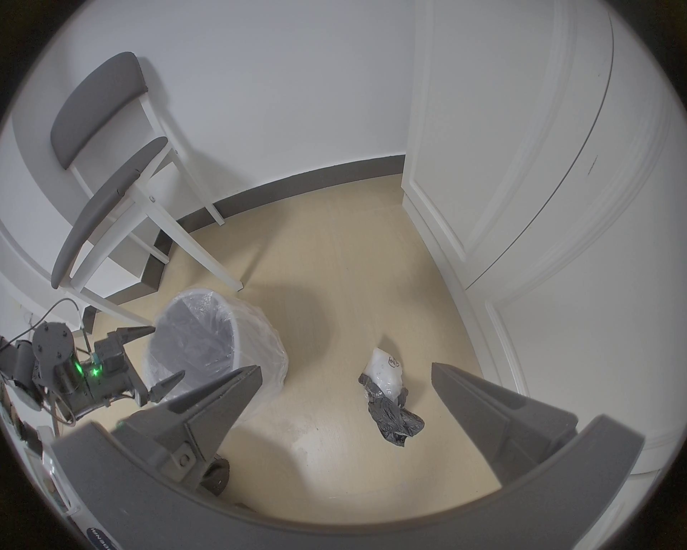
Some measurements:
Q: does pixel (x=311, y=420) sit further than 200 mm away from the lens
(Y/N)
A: Y.
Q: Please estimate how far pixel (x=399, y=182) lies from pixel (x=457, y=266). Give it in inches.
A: 19.6 in.
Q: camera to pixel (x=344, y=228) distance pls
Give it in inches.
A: 24.5 in.
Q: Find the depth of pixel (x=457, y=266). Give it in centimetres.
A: 39.6 cm.
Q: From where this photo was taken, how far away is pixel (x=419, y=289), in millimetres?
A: 497 mm.
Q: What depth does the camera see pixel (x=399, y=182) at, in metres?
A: 0.723 m.
